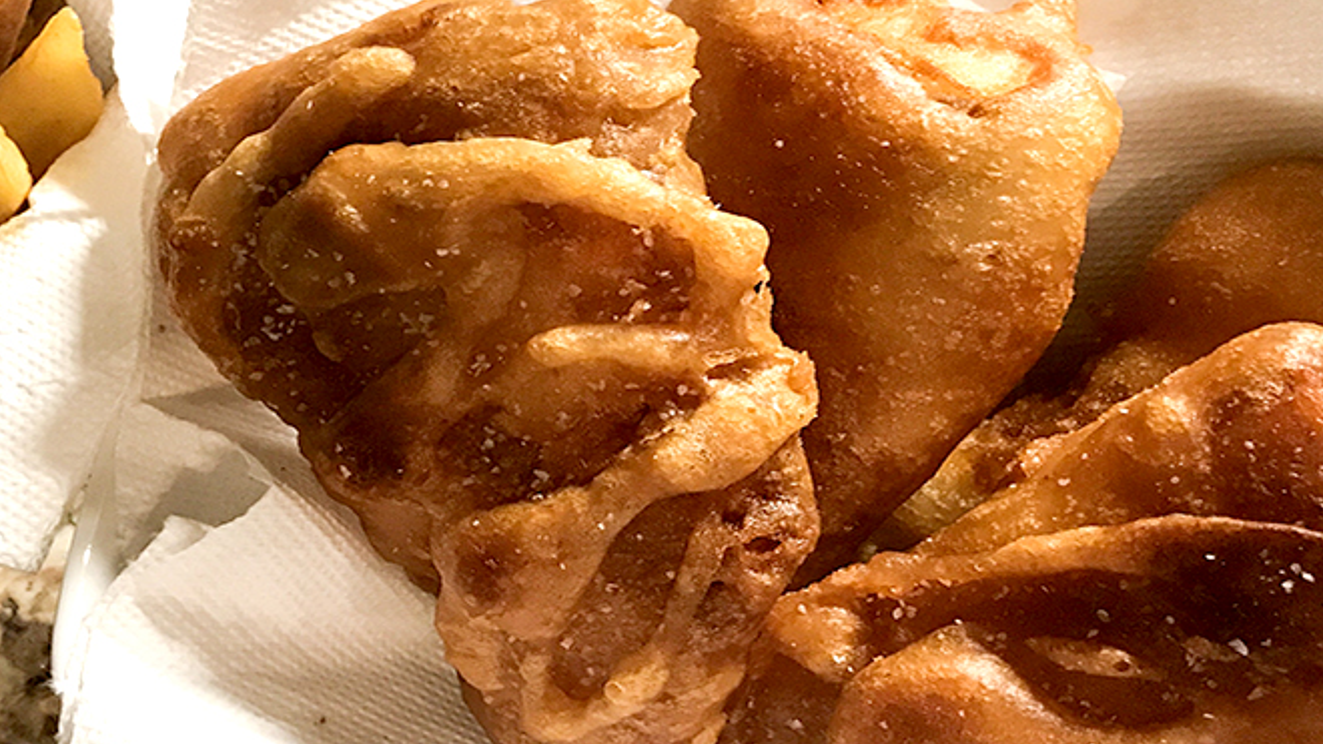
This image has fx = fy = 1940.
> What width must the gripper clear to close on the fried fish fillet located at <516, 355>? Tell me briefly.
In reality, the fried fish fillet located at <516, 355> is 70 millimeters wide.
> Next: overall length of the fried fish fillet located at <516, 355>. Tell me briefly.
End to end, the fried fish fillet located at <516, 355> spans about 109 millimeters.
